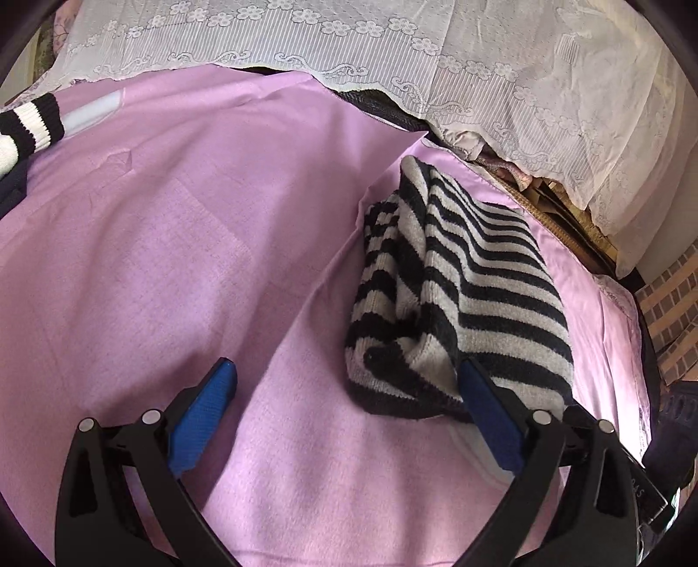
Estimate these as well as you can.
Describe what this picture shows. A black gripper with blue pads reaches toward a folded black and white striped cloth on pink fabric, with a white lace-patterned cloth behind it.
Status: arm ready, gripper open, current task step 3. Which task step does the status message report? The status message reports task step 3.
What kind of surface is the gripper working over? It is working over a surface covered with a pink cloth.
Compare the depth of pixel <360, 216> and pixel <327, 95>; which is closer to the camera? Pixel <360, 216> is nearer the lens.
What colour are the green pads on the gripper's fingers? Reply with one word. Blue
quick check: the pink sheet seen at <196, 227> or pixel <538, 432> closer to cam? Pixel <538, 432> is the nearer one.
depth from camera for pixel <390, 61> Close to 368 mm.
